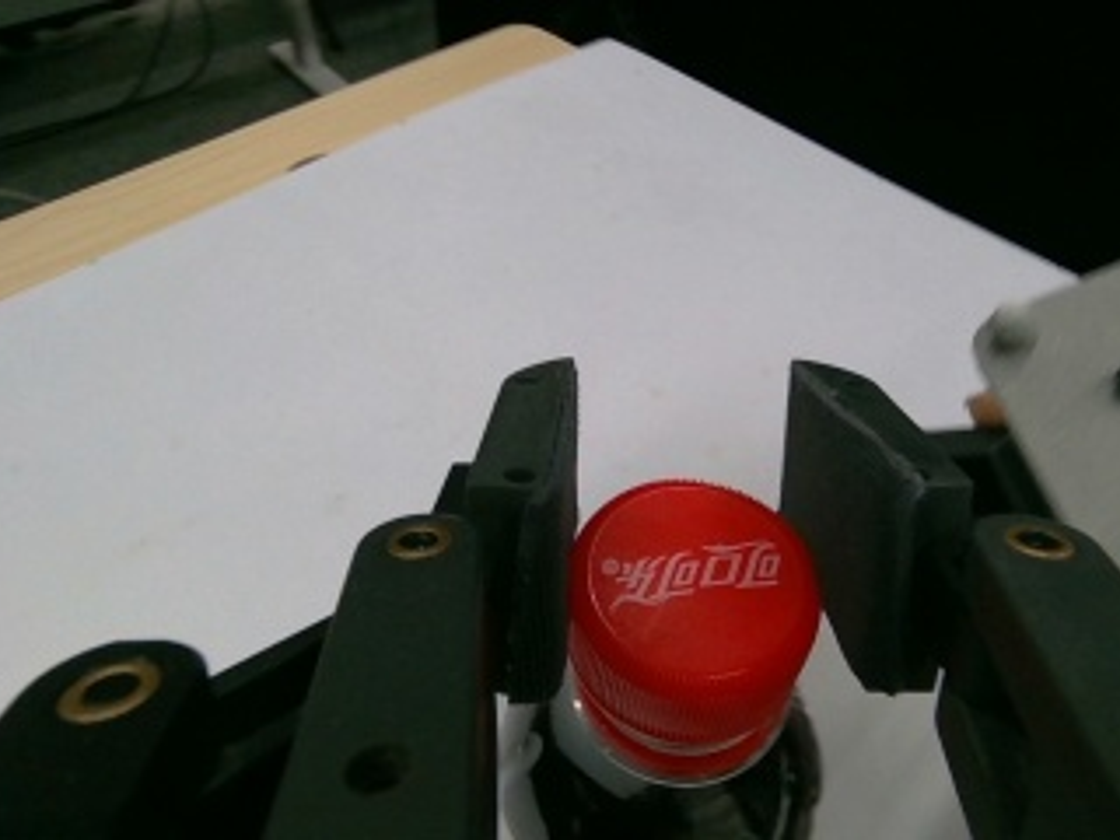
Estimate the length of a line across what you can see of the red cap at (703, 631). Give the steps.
Physical size ≈ 2.8 cm
Endpoints: (572, 631), (813, 631)
Apparent size = 813 - 572 = 241 px
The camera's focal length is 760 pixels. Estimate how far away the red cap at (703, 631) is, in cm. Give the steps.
Depth = focal length · physical size / apparent size = 760 · 2.8 / 241 = 8.8 cm
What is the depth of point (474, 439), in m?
0.348
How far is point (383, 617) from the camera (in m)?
0.064
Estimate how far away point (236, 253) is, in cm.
41.1
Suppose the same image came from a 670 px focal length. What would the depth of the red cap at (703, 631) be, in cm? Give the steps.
Depth = focal length · physical size / apparent size = 670 · 2.8 / 241 = 7.8 cm
